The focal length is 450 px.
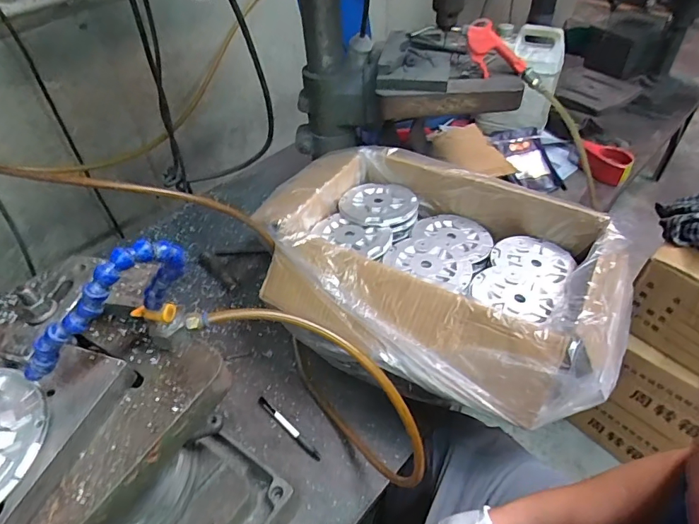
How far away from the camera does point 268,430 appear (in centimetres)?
69.8

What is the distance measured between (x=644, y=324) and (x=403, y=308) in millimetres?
694

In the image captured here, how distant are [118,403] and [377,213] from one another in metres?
0.498

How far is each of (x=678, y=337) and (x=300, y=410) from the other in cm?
82.2

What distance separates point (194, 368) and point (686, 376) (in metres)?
1.032

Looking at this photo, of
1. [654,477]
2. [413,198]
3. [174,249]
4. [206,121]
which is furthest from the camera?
[206,121]

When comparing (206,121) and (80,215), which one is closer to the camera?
(80,215)

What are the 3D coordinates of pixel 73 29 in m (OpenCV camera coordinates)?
(-0.548, -0.463, 0.930)

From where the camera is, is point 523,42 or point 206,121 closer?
point 523,42

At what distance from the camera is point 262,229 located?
697mm

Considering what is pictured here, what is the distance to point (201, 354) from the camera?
1.390 feet

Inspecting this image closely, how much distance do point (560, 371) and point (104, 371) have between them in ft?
1.552

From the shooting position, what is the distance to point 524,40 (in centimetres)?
105.1

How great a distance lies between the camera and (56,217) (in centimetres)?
110.4

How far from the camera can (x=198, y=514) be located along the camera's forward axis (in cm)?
54.3

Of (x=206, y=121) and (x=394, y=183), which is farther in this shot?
(x=206, y=121)

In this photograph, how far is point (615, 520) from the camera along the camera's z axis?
0.436 m

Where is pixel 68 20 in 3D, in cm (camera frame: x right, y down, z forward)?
(-54.5, -47.1, 91.0)

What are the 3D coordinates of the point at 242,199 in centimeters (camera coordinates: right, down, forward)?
(-27.4, -16.1, 118.0)

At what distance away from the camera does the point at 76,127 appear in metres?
1.052

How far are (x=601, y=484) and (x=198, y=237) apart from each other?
88.5cm

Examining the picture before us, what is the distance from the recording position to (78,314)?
0.307 metres

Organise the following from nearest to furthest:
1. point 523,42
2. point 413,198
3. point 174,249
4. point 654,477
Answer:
1. point 174,249
2. point 654,477
3. point 413,198
4. point 523,42
